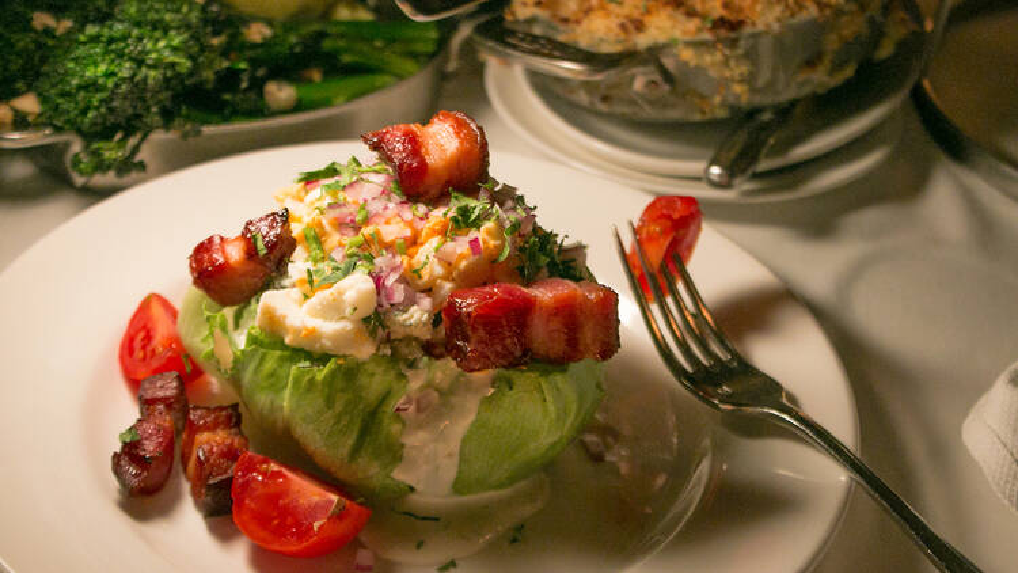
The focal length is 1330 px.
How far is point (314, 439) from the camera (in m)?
0.381
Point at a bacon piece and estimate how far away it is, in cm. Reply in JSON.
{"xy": [531, 323], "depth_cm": 35.9}
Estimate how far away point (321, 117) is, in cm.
54.7
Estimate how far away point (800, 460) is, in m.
0.383
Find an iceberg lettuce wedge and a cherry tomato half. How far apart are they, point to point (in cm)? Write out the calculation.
Iceberg lettuce wedge: at (369, 399), depth ≈ 37.7 cm
Cherry tomato half: at (291, 509), depth ≈ 36.1 cm
Gap in the image plane ≈ 3.5 cm
Depth gap = 37.7 - 36.1 = 1.6 cm
Distance = √(gap in the image plane² + depth gap²) = √(3.5² + 1.6²) = 3.8 cm
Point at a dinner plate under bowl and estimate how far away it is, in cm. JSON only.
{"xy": [702, 136], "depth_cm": 57.9}
